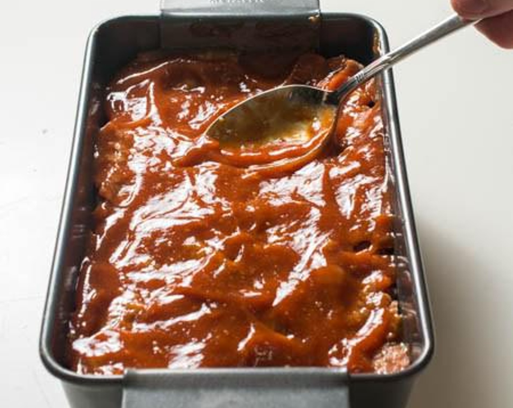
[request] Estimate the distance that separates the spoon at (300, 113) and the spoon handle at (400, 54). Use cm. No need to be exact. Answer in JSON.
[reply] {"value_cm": 5}
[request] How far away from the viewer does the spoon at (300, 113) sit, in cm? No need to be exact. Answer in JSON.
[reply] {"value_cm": 56}
